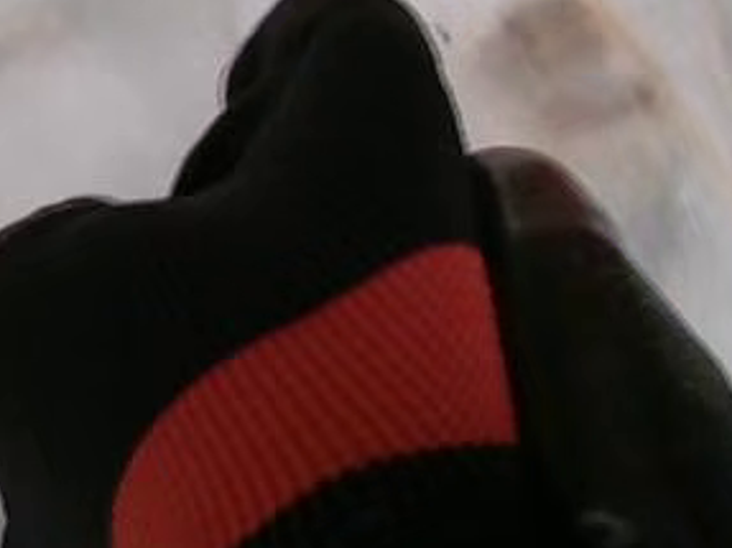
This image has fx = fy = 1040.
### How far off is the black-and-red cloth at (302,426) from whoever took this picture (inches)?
Around 2.3in.

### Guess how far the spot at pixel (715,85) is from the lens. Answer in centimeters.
That's 69.1cm.

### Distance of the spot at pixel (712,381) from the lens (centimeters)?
Approximately 6.5cm.

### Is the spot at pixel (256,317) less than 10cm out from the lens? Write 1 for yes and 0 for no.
1

